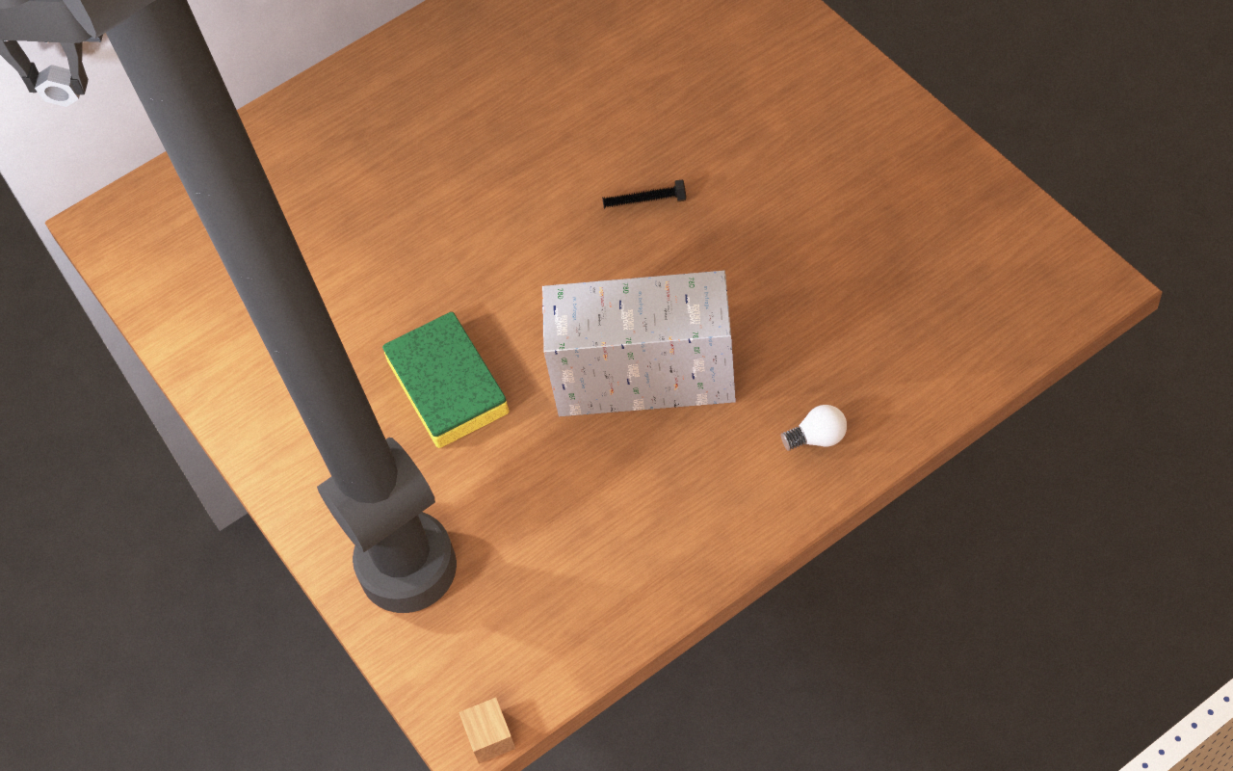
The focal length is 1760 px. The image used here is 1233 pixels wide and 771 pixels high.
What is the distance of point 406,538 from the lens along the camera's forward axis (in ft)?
4.520

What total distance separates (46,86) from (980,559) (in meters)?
1.201

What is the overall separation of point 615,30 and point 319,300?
697mm

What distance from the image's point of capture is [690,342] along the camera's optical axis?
144.0cm

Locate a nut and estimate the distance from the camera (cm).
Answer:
[56,86], 150.6 cm

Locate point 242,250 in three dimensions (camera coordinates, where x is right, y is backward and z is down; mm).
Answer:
(-233, -1094, -84)

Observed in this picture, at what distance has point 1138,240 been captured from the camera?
7.687 feet

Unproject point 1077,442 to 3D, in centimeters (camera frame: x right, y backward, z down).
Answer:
(57.3, -218.9, 7.1)

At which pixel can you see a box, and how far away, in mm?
[639, 343], 1439 mm

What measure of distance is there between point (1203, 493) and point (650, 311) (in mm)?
985

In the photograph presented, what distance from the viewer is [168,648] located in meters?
2.153

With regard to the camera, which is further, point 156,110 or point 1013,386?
point 1013,386

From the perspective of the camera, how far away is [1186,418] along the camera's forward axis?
2193mm

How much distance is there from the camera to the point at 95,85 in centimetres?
162.7

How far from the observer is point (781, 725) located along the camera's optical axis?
202.9cm

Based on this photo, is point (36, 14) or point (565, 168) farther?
point (565, 168)

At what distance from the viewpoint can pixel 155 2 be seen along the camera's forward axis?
37.22 inches

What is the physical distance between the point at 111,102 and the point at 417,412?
0.432m

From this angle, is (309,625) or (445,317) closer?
(445,317)
